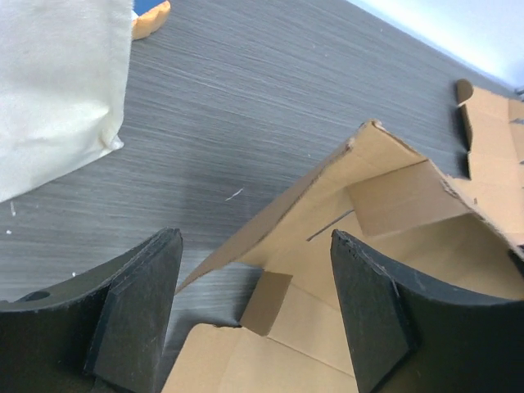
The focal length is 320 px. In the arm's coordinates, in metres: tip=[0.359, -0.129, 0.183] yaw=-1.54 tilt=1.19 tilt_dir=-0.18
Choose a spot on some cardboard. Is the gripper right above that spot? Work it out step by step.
Cardboard: pixel (375, 190)
Going straight down, the gripper lands at: (171, 261)
Offset right in the picture ≈ 0.102 m
Offset up in the picture ≈ 0.041 m
Picture right, in the arm's axes = (cos(yaw), sin(yaw)) = (cos(-1.54), sin(-1.54)) = (0.031, -1.000)
Picture up, in the arm's axes = (-sin(yaw), cos(yaw)) = (1.000, 0.031)
Move = offset right × picture right + offset up × picture up = 0.102 × (0.031, -1.000) + 0.041 × (1.000, 0.031) = (0.044, -0.101) m
Goal = tip + move = (0.359, -0.129) + (0.044, -0.101) = (0.403, -0.230) m
Distance to move = √(0.044² + (-0.101)²) = 0.110 m
Lined up (within 0.02 m)? 0.110 ≥ 0.02, so no
